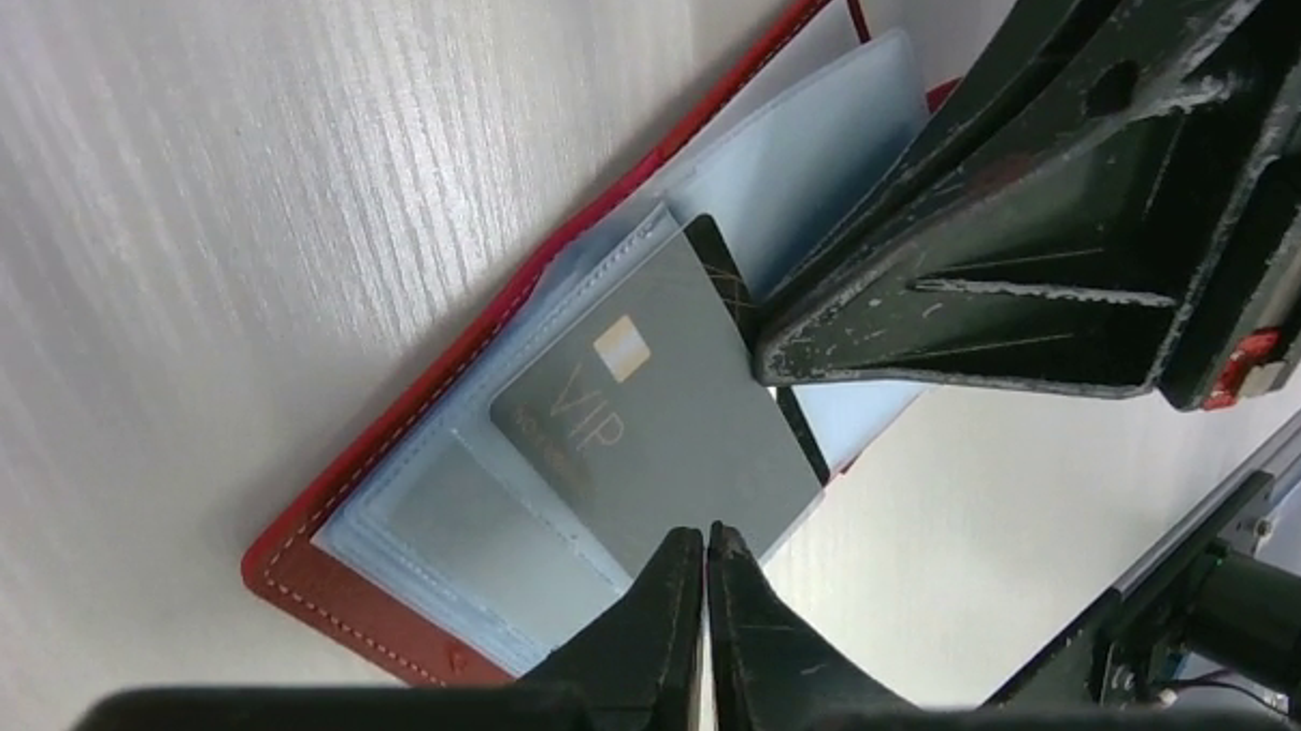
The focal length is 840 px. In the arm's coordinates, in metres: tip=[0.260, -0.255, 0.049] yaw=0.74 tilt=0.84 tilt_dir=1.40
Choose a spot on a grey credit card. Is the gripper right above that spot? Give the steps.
Grey credit card: at (641, 416)
Going straight down, the gripper lands at: (616, 497)
Error right in the picture ≈ 0.006 m
Error up in the picture ≈ 0.016 m
Picture right, in the arm's axes = (cos(yaw), sin(yaw)) = (cos(0.74), sin(0.74)) = (0.738, 0.674)
Picture up, in the arm's axes = (-sin(yaw), cos(yaw)) = (-0.674, 0.738)
Move = error right × picture right + error up × picture up = 0.006 × (0.738, 0.674) + 0.016 × (-0.674, 0.738) = (-0.006, 0.016) m
Target = tip + move = (0.260, -0.255) + (-0.006, 0.016) = (0.254, -0.239) m
Length of the move = √((-0.006)² + 0.016²) = 0.017 m
Lined up (within 0.02 m)? 0.017 < 0.02, so yes
